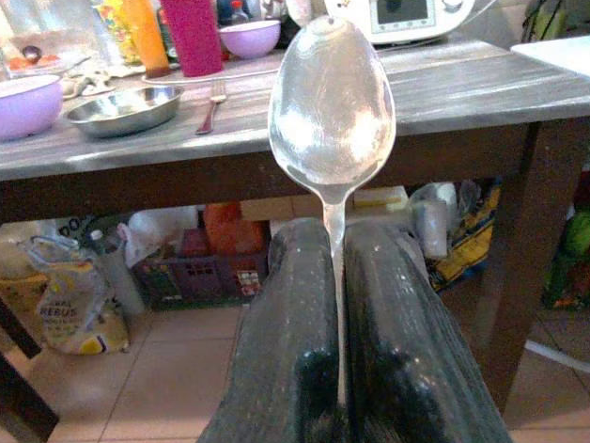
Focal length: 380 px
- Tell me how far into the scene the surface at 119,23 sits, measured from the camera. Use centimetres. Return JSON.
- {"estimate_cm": 89.7}
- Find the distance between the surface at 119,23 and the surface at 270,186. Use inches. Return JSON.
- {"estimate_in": 27.9}
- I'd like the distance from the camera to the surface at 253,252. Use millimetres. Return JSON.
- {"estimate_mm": 1089}
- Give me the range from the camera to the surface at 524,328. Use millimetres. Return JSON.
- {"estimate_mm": 590}
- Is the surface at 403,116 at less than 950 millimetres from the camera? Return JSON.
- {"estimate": true}
